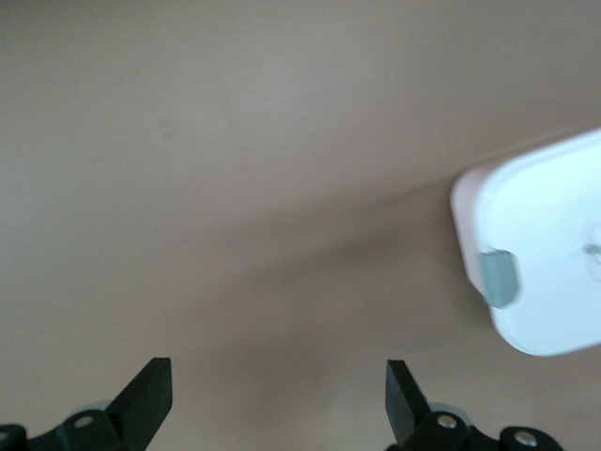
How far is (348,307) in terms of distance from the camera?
1.860ft

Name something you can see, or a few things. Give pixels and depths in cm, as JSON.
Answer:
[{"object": "lid", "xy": [545, 235], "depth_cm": 39.6}]

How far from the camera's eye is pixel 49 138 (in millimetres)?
506

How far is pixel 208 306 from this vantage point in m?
0.57

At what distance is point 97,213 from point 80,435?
50.4 cm

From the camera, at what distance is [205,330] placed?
1.894ft

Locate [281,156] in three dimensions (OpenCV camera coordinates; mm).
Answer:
(-31, -103, 513)

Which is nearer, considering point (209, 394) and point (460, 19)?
point (460, 19)

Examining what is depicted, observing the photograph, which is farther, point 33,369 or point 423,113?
point 33,369

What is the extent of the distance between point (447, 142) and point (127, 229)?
0.47 metres

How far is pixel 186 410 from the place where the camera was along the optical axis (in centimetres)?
61.2

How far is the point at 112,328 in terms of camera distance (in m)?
0.58

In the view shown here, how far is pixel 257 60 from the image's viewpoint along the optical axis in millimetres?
485

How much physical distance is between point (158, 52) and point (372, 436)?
0.69m

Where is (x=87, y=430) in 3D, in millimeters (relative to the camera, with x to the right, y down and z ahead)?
(-60, 56, 100)

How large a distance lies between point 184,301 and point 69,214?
0.21m

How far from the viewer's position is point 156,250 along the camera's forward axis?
1.794 feet
